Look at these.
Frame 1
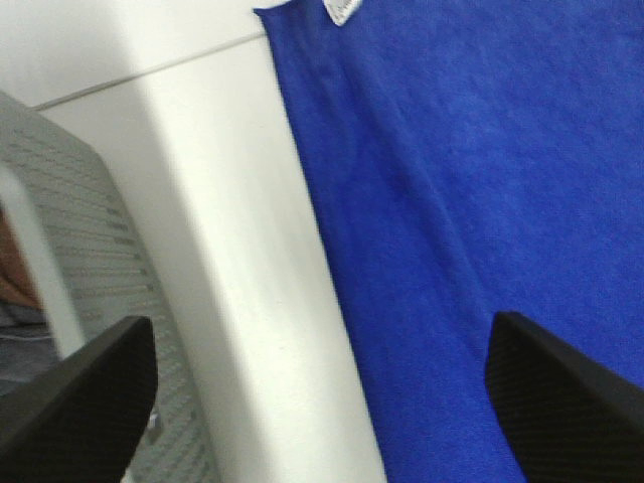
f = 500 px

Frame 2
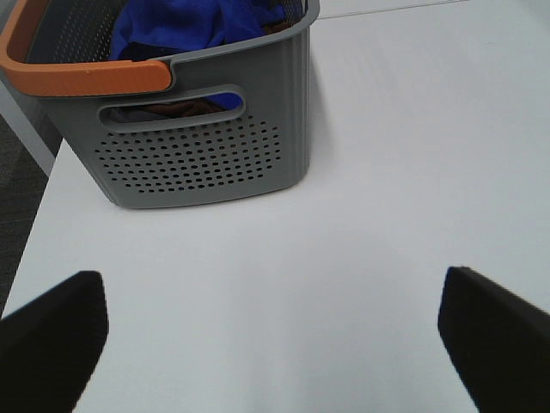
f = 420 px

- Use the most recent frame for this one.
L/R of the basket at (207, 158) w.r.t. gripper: left
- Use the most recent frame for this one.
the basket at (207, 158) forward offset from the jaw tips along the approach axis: 11.3 in
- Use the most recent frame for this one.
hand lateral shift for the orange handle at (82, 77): 5.4 in left
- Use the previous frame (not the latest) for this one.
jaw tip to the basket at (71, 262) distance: 6.2 in
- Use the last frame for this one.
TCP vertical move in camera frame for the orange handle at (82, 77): up
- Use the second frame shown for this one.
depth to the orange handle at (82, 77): 12.3 in
